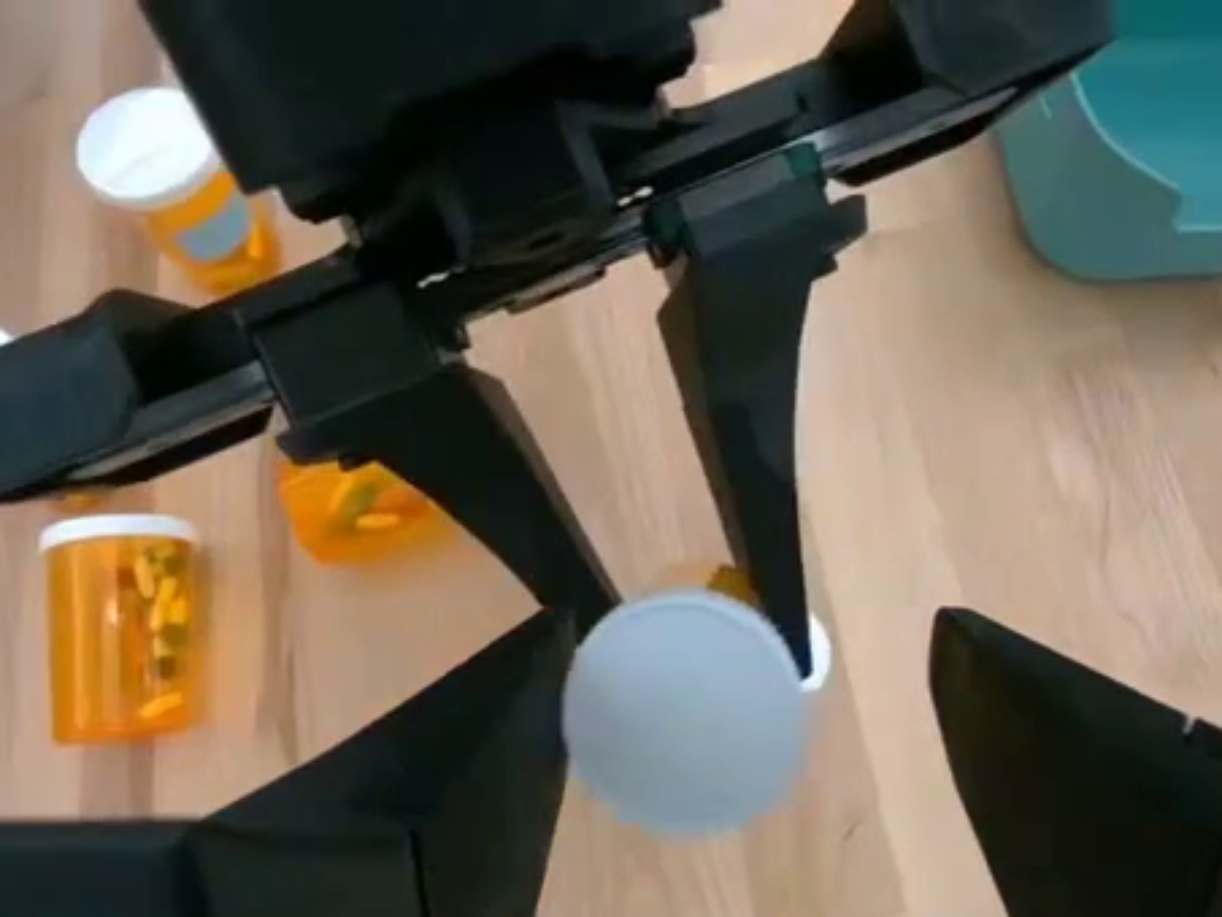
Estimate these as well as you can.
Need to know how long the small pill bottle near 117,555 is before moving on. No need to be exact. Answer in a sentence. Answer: It's 7 cm long.
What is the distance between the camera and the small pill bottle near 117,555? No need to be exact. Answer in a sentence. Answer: I'd say 27 cm.
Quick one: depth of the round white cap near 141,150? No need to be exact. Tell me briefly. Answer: Somewhere near 29 cm.
